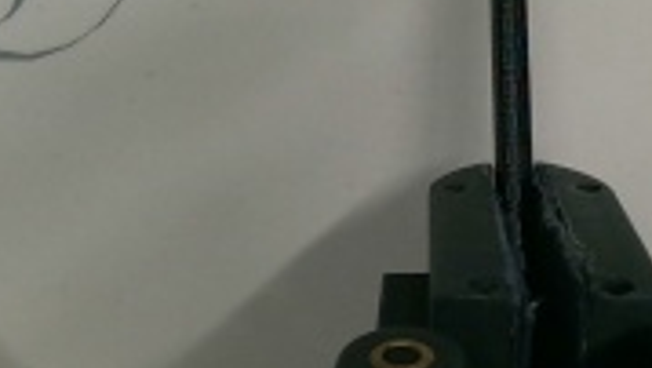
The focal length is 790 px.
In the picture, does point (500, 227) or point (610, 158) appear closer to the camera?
point (500, 227)

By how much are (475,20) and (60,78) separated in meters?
0.065

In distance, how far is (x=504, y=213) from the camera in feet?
0.305

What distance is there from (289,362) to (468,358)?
41 millimetres

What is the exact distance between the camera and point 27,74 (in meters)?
0.124

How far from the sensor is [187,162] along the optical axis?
120mm

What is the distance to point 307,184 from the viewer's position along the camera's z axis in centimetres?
12.0

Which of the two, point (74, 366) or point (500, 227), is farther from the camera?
point (74, 366)

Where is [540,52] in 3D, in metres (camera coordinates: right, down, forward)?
(0.036, -0.022, 0.127)

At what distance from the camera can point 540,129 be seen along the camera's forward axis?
0.396ft

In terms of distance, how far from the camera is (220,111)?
0.403ft

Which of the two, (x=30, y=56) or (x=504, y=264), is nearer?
(x=504, y=264)

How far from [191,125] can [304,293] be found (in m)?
0.030

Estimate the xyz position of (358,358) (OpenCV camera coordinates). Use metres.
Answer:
(0.003, 0.016, 0.072)

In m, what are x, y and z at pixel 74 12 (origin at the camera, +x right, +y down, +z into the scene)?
(-0.038, -0.026, 0.127)

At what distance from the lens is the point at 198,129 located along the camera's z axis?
122 mm

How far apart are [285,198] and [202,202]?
0.039 feet

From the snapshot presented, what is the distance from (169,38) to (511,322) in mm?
75

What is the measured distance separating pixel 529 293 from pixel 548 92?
0.155ft

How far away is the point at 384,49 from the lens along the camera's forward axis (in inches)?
4.99

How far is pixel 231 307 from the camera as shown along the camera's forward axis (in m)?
0.114
